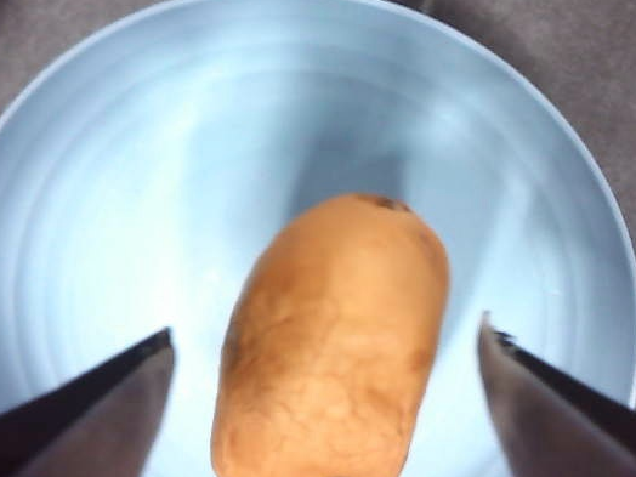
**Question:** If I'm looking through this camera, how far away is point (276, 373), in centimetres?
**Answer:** 12.5 cm or so.

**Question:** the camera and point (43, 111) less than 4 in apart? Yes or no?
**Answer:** No.

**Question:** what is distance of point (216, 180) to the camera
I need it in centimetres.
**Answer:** Roughly 17.0 cm.

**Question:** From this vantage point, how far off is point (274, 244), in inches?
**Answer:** Point (274, 244) sits about 5.4 in away.

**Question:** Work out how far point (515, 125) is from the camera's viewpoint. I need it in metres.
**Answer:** Approximately 0.150 m.

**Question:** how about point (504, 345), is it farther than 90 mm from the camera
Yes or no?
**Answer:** Yes.

